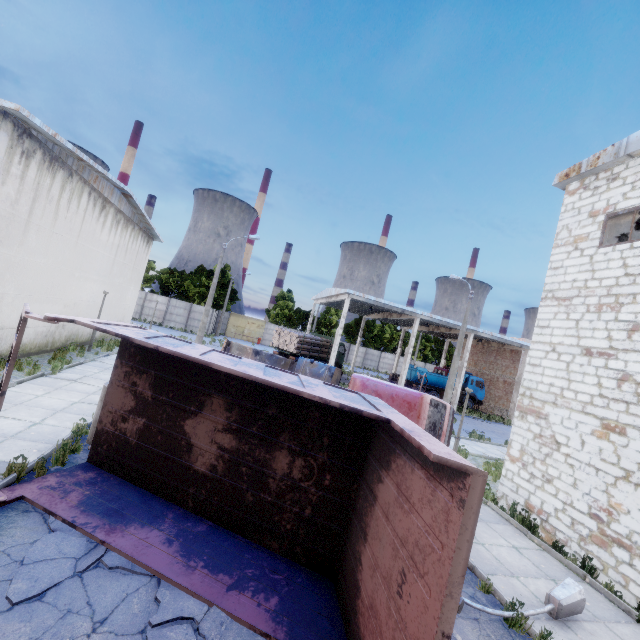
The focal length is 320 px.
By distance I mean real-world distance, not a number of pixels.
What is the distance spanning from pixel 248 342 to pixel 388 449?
47114mm

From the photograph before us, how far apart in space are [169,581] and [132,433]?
2.99 meters

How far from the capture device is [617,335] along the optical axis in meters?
8.36

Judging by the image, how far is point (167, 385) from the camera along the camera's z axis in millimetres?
6422

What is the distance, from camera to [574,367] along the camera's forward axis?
919cm

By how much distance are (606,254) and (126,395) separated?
1293 cm

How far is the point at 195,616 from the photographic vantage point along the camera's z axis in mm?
4051

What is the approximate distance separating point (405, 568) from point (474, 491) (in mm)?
1362

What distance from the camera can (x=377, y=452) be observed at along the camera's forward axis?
4.80 metres

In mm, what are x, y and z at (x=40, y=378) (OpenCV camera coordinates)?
(-9860, 2064, 11289)

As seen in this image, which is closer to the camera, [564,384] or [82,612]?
[82,612]

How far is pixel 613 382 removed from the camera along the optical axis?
8172 mm

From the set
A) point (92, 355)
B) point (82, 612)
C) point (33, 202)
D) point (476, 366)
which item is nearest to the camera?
point (82, 612)

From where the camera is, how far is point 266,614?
14.1ft

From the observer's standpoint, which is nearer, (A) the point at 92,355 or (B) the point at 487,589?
(B) the point at 487,589

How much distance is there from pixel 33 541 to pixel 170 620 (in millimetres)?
2478

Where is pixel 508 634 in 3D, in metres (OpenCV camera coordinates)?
(3.05, 5.09, 5.18)

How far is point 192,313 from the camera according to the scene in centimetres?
4162

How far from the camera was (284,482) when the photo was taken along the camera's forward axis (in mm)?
5574

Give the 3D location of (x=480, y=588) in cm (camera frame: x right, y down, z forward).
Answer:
(304, 509, 606)

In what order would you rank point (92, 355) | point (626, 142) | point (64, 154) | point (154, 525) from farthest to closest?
point (92, 355) > point (64, 154) > point (626, 142) > point (154, 525)

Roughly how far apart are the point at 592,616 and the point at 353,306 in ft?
104

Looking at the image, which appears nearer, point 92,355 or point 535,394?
point 535,394
